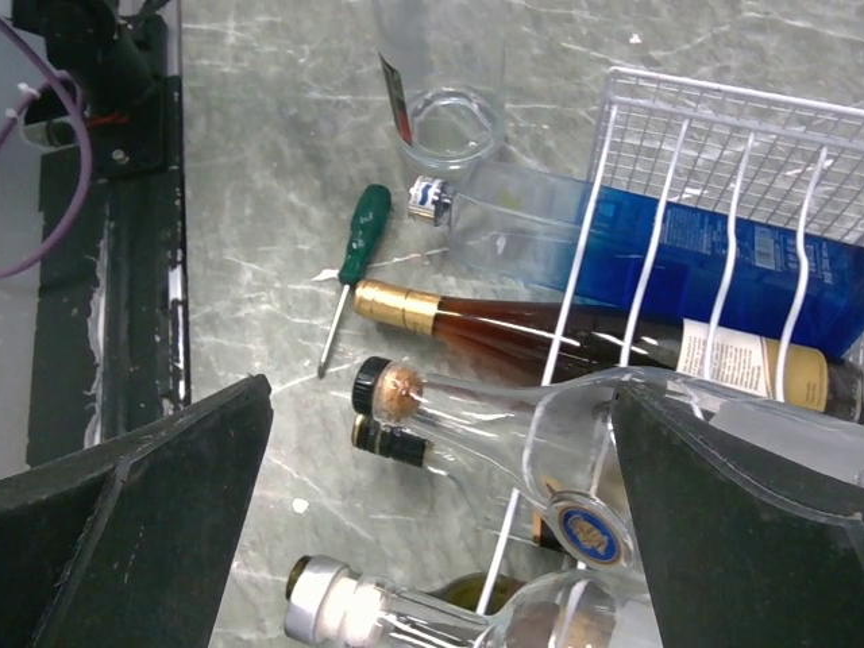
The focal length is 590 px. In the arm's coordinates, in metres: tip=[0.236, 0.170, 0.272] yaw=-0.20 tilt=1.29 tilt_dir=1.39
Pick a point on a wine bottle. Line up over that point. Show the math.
Wine bottle: pixel (498, 330)
Going straight down, the gripper lands at: (475, 510)
Error right in the picture ≈ 0.018 m
Error up in the picture ≈ 0.110 m
Picture right, in the arm's axes = (cos(yaw), sin(yaw)) = (cos(-0.20), sin(-0.20)) = (0.980, -0.199)
Picture up, in the arm's axes = (-sin(yaw), cos(yaw)) = (0.199, 0.980)
Move = error right · picture right + error up · picture up = 0.018 · (0.980, -0.199) + 0.110 · (0.199, 0.980) = (0.040, 0.104) m
Goal = tip + move = (0.236, 0.170) + (0.040, 0.104) = (0.276, 0.274) m
Length of the move = √(0.040² + 0.104²) = 0.111 m
Lined up already (within 0.02 m)? 0.111 ≥ 0.02, so no
